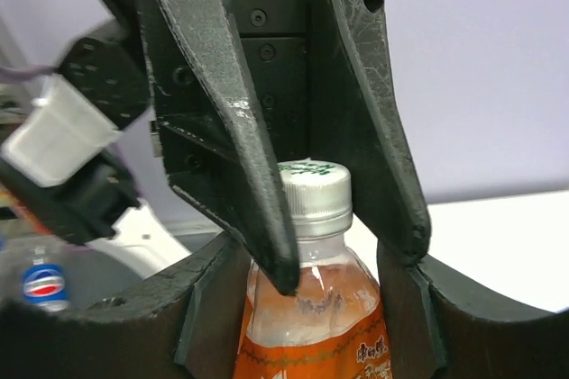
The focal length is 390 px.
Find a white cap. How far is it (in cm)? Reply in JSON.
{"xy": [315, 178], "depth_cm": 11.2}
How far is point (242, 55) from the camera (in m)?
0.105
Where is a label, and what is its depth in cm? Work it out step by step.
Pixel: (336, 367)
Opposite edges: (239, 350), (388, 350)
Span in pixels = 388 - 239 = 149 px
Real span ≈ 4.5 cm
Distance from the camera = focal length × real span / span in pixels = 390 × 4.5 / 149 = 11.8 cm
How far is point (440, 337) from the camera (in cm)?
7.3
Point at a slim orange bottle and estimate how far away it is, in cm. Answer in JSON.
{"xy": [312, 356], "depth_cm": 10.8}
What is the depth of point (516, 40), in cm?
61.3
